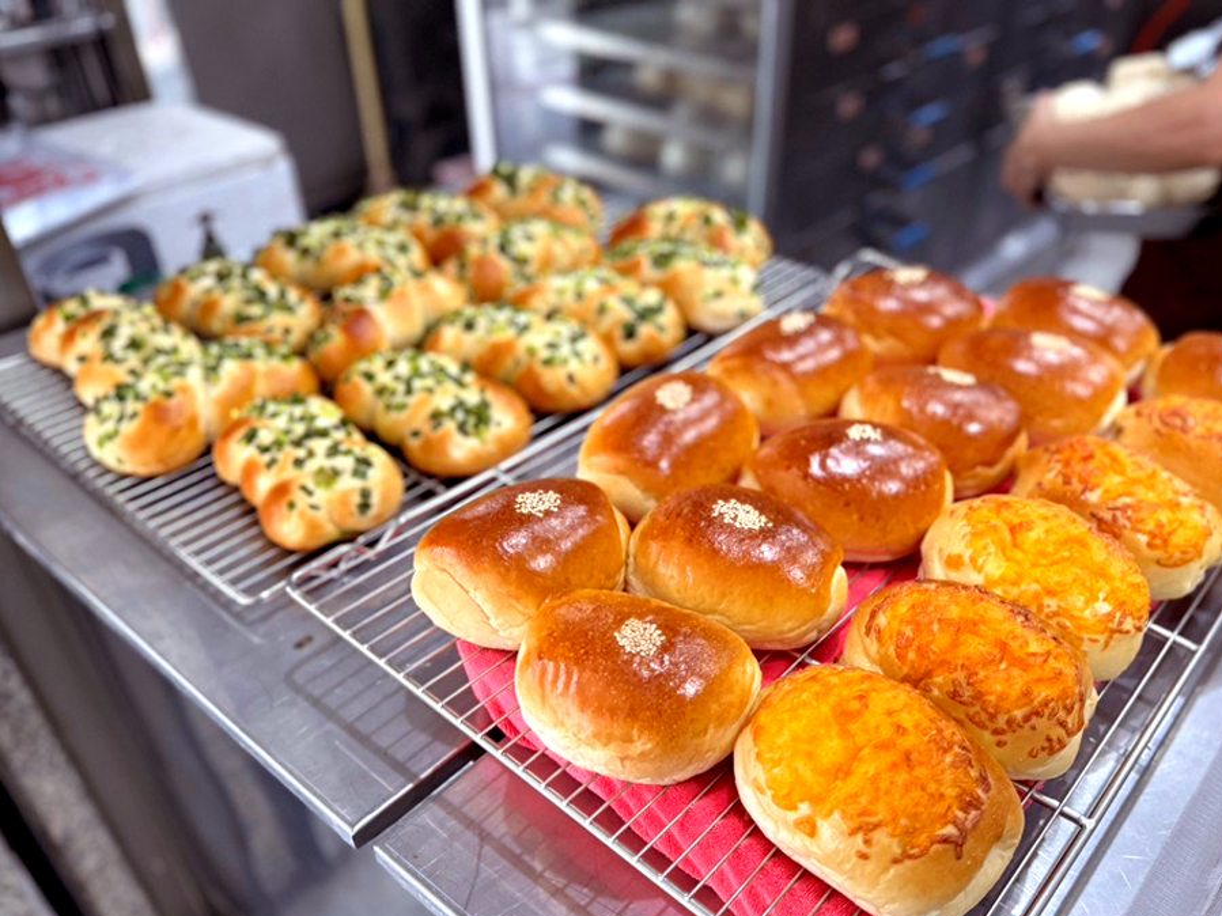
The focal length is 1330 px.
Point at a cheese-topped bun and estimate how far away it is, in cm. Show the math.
Pixel: (878, 794)
Edges: (759, 707), (995, 881)
Apparent span = sqrt((995 - 759)^2 + (881 - 707)^2) = 293 px
Real span ≈ 10.0 cm
Depth = focal length * real span / apparent span = 1330 * 10.0 / 293 = 45.4 cm
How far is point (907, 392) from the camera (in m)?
0.612
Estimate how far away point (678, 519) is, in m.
0.534
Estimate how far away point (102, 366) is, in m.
0.659
